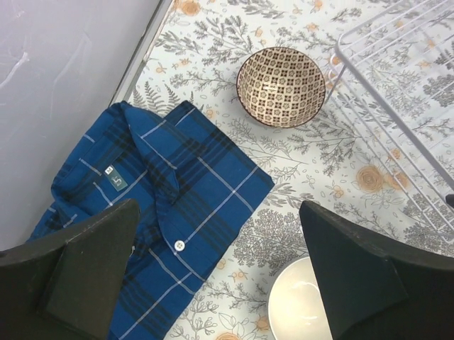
I need the distance from the fingertips to the blue cloth at (196, 187). Measure in cm. Roughly is fine. Say it as you would aloud.
Answer:
Twenty-two centimetres
How far forward until the jaws are level with the reddish-brown patterned bowl at (281, 90), in cm? Roughly is fine. Say it as you would aloud.
Answer:
Twenty-eight centimetres
Checking alignment with the dish rack at (391, 74): does the arm go left or right?
Answer:
Right
How far in front of the end effector tip, along its axis, is the dish rack at (391, 74), in cm? Roughly is fine. Say it as you would aloud.
Answer:
Thirty-two centimetres
For the reddish-brown patterned bowl at (281, 90), what's the left/right correction for the gripper, in cm? Roughly is fine. Say it as you would aloud.
Answer:
Nine centimetres right
what is distance of the white bowl at (296, 315) to the camera
Measure in cm. Roughly is fine. Say it as you would aloud.
Answer:
Thirty-six centimetres
